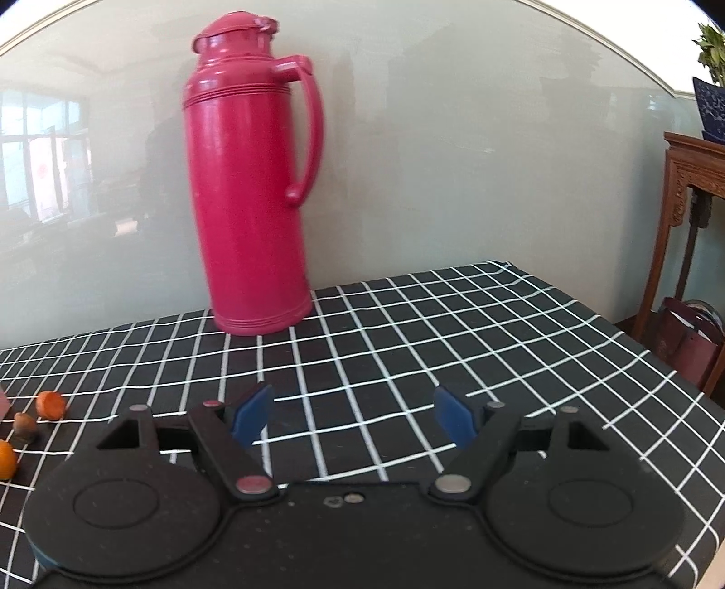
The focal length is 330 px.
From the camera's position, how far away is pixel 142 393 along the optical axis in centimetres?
28.4

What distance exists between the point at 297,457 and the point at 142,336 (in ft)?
0.966

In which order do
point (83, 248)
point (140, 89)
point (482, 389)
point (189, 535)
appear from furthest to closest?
1. point (83, 248)
2. point (140, 89)
3. point (482, 389)
4. point (189, 535)

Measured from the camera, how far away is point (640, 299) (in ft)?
2.639

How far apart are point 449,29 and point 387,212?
13.28 inches

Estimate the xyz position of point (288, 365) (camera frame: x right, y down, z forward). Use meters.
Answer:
(-0.066, 0.058, 0.327)

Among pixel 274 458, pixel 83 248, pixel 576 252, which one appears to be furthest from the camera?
pixel 576 252

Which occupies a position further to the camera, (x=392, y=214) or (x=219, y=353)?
(x=392, y=214)

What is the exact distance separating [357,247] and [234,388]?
28.9 centimetres

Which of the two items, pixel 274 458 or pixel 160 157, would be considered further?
pixel 160 157

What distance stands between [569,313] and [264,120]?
0.432m

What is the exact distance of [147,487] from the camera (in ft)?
0.160

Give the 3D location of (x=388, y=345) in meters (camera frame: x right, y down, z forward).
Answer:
(0.034, 0.040, 0.352)

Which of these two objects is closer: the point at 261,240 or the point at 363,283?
the point at 261,240

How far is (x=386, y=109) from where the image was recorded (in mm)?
430

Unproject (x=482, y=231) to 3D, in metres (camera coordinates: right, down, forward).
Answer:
(0.222, -0.132, 0.548)

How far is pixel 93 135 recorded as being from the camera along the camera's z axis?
323mm

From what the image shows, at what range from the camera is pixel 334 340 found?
0.367 m

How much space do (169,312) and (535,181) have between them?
2.210ft

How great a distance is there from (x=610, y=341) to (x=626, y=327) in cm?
67.3

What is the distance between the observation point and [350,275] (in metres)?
0.517

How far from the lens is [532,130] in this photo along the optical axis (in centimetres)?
49.6

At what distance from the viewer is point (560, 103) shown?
486 mm
